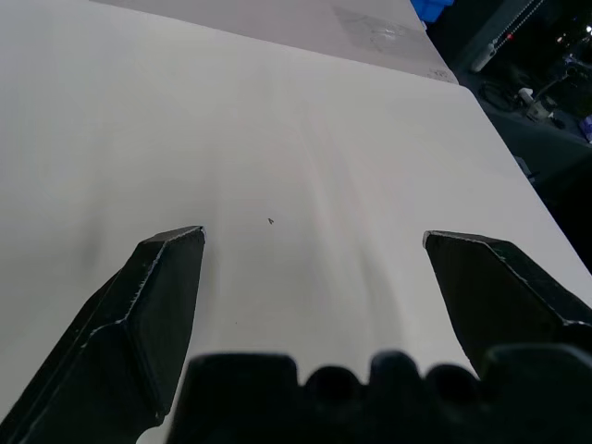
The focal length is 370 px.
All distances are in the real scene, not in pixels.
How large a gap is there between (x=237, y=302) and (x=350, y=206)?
7.3 centimetres

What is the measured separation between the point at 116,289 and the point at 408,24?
0.347 meters

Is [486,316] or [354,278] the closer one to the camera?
[486,316]

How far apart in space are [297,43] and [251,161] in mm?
113

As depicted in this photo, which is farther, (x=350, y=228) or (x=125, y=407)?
(x=350, y=228)

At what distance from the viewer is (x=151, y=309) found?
6.5 cm

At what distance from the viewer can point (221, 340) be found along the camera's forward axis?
0.365 ft

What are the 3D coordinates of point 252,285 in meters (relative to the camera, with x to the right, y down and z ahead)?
(-0.014, 0.022, 0.125)

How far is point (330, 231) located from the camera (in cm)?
15.4

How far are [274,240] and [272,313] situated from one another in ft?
0.097

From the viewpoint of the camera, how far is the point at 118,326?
0.190 ft

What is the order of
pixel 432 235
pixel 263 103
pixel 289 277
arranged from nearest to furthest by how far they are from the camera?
pixel 432 235, pixel 289 277, pixel 263 103

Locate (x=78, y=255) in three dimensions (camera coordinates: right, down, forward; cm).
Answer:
(-6.6, 1.1, 11.2)

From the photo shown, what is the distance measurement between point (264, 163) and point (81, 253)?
0.080m

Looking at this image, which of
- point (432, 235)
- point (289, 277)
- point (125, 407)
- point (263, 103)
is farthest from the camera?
point (263, 103)

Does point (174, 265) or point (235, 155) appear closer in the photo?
point (174, 265)

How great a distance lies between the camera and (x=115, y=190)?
0.128 metres

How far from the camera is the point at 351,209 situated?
166mm

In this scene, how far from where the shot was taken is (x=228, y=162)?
154 millimetres

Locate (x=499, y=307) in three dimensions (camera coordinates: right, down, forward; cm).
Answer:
(4.0, 1.7, 7.0)

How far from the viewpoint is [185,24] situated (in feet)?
0.635

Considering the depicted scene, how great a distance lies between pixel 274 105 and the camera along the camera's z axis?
186 millimetres

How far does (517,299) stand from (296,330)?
2.85 inches
